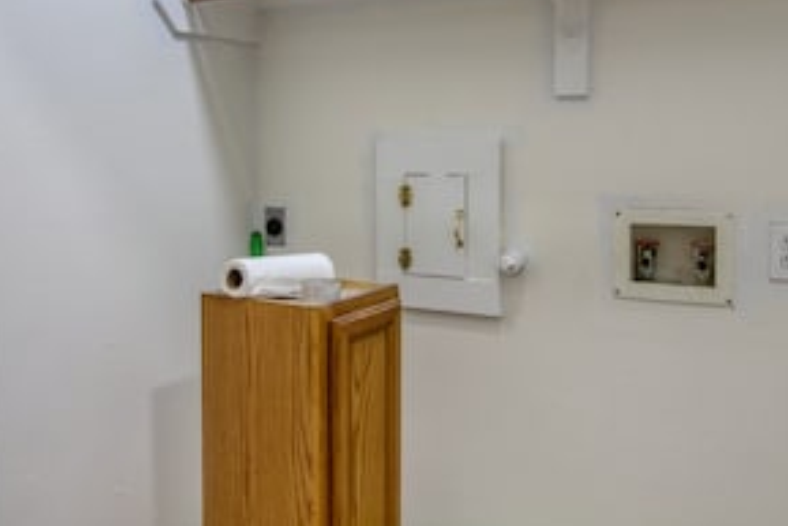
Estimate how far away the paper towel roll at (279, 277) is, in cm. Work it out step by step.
Opposite edges: (222, 275), (336, 275)
Physical size ~ 24.1 cm
Apparent size = 336 - 222 = 114 px
Focal length ~ 770 px
Depth = focal length * physical size / apparent size = 770 * 24.1 / 114 = 162.8 cm
